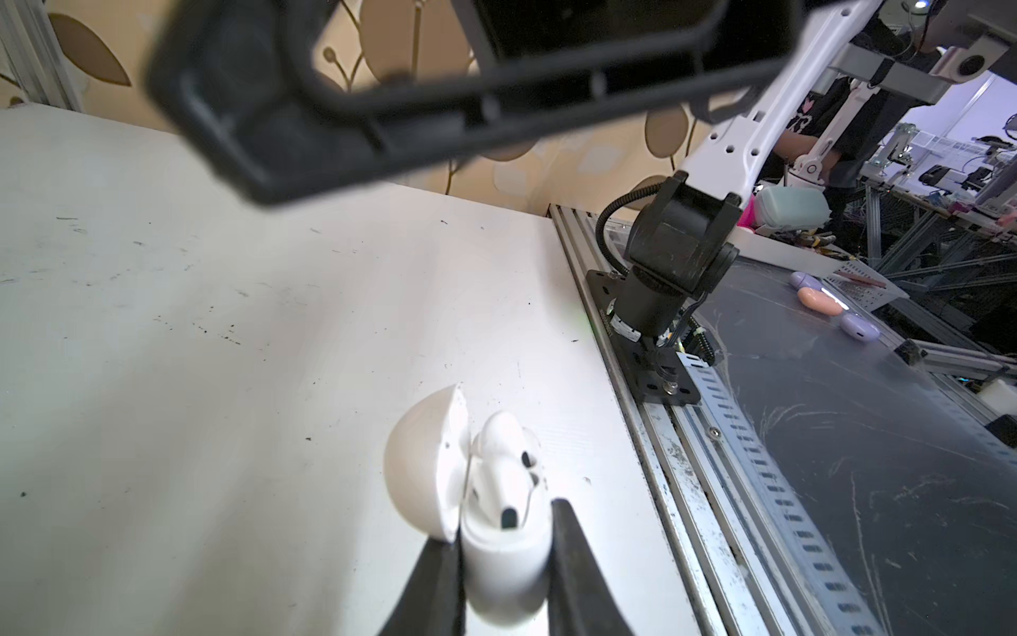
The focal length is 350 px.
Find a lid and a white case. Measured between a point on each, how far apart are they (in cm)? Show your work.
Lid: at (424, 457), depth ≈ 7.8 cm
White case: at (503, 555), depth ≈ 7.0 cm
Difference across the image ≈ 2.3 cm
Depth difference = 7.8 - 7.0 = 0.8 cm
Distance = √(difference across the image² + depth difference²) = √(2.3² + 0.8²) = 2.4 cm
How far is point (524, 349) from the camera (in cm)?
34.4
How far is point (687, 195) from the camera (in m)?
0.308
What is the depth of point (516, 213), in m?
0.574
